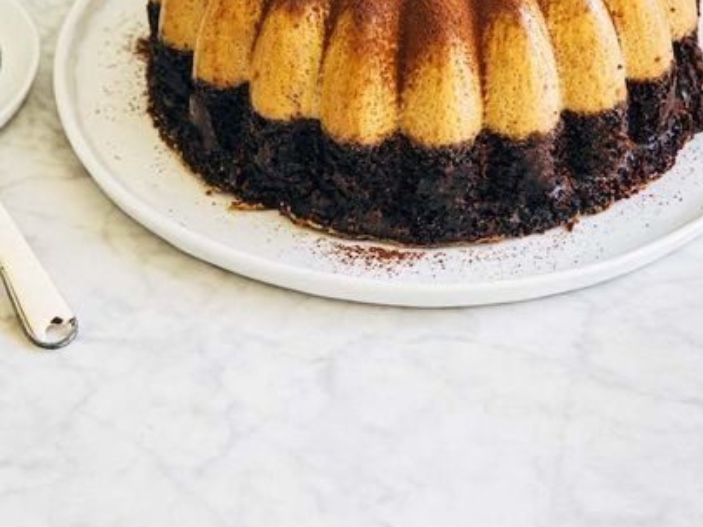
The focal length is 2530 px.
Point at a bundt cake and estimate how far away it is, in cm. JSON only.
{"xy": [425, 16], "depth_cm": 103.3}
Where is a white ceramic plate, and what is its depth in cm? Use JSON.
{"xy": [430, 272], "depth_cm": 102.9}
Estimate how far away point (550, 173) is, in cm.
105.1
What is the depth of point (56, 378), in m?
0.996
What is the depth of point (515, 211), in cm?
105.1
